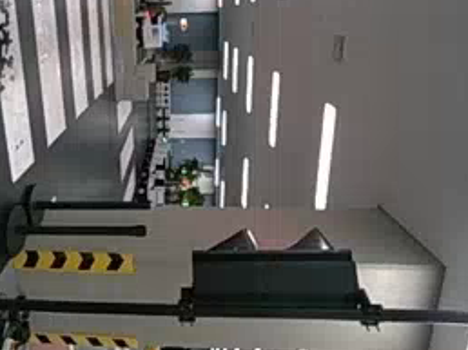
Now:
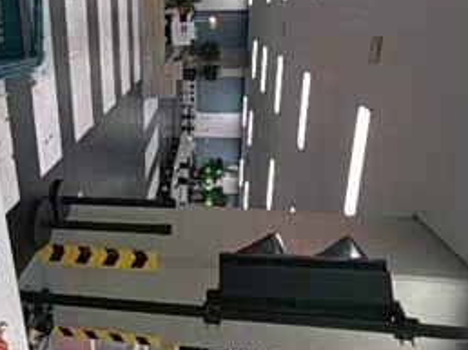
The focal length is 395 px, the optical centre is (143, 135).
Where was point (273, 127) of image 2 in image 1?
[245, 127]
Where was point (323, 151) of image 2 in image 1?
[294, 148]
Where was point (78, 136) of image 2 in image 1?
[50, 141]
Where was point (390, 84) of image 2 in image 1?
[353, 81]
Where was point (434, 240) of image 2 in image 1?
[397, 229]
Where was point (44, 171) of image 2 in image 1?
[16, 176]
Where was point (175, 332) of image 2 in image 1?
[151, 332]
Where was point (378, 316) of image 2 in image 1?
[344, 304]
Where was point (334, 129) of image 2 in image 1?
[303, 126]
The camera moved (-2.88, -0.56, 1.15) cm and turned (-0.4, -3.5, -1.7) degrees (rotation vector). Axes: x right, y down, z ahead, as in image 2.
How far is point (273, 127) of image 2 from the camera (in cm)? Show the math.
Match in image 1: (245, 127)
Lens distortion: small
With the camera's turn undone = (245, 127) rotated by (0.4, 3.5, 1.7) degrees = (271, 128)
Disparity in x = 271 - 273 = -2 px, too small to triangulate
Depth by eye: about 880.3 cm
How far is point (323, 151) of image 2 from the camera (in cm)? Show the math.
Match in image 1: (294, 148)
Lens distortion: small
With the camera's turn undone = (294, 148) rotated by (0.4, 3.5, 1.7) degrees = (322, 150)
Disparity in x = 322 - 323 = -1 px, too small to triangulate
Depth by eye: about 524.7 cm
